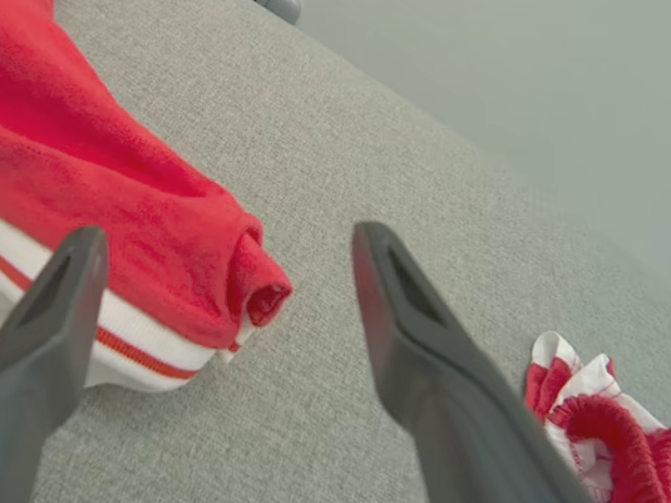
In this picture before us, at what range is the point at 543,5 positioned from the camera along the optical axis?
71.0 cm

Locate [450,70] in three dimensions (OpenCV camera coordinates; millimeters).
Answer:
(138, -220, 774)

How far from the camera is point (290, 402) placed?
0.720 ft

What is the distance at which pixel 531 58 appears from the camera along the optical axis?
2.451 feet

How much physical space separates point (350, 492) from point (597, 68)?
664 millimetres

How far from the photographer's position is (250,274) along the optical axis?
180 mm

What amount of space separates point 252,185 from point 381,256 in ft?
0.59

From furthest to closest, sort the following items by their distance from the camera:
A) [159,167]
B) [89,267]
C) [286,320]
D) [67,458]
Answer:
1. [286,320]
2. [159,167]
3. [67,458]
4. [89,267]

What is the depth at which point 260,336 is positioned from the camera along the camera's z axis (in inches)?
8.88

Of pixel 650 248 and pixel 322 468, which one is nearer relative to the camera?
pixel 322 468

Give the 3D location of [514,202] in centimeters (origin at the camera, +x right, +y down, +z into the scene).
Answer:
(11.0, -3.2, 41.7)

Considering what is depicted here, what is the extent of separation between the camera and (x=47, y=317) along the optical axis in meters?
0.08

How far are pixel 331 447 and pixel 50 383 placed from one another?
15.4 cm

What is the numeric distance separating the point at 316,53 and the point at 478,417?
1.188ft

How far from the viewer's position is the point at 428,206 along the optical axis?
1.140 feet

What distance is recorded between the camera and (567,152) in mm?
809

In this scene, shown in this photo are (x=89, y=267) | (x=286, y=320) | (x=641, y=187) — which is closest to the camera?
(x=89, y=267)

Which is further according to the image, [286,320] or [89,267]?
[286,320]

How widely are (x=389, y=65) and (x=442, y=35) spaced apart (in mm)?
71

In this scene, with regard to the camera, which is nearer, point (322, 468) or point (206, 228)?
point (206, 228)

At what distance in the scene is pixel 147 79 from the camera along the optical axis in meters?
0.27

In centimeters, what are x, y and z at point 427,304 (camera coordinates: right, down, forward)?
(1.2, 0.7, 9.2)

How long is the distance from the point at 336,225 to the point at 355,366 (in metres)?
0.07
